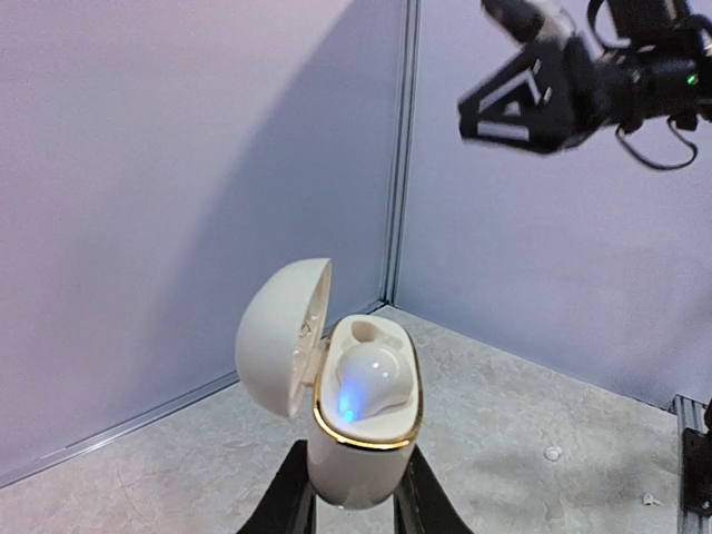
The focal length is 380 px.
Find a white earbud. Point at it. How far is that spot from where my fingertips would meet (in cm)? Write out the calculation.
Where the fingertips would meet: pixel (354, 457), depth ≈ 9.3 cm
White earbud: pixel (374, 373), depth ≈ 7.2 cm
Forward = object depth - fingertip depth = 7.2 - 9.3 = -2.1 cm
Right of the fingertips ≈ 0.4 cm
Down from the fingertips ≈ -3.1 cm
Total distance = sqrt(forward^2 + right^2 + down^2) = sqrt((-2.1)^2 + 0.4^2 + (-3.1)^2) = 3.8 cm
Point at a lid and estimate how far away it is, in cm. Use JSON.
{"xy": [278, 353], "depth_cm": 7.8}
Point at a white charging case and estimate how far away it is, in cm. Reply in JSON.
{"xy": [359, 458], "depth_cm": 6.5}
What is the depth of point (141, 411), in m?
0.50
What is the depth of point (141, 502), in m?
0.35
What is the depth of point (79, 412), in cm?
41.5
